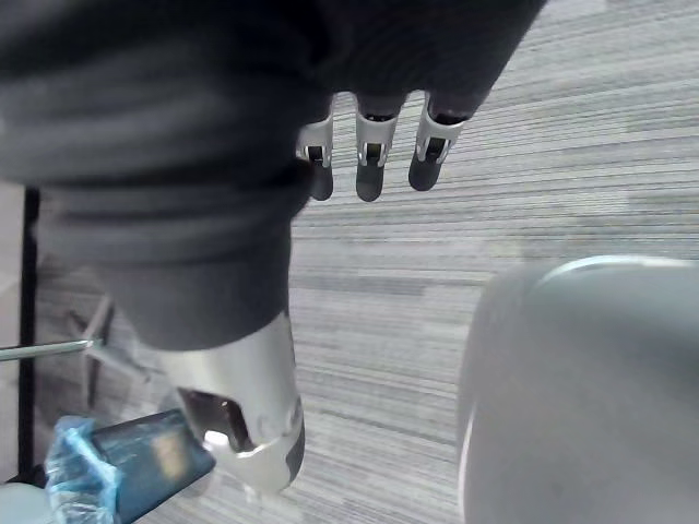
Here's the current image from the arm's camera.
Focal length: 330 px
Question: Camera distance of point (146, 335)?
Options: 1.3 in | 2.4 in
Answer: 2.4 in

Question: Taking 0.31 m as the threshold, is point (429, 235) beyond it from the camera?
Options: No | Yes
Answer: Yes

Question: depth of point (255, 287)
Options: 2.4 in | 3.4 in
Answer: 2.4 in

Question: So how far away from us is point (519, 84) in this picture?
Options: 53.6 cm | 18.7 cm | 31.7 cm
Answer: 53.6 cm

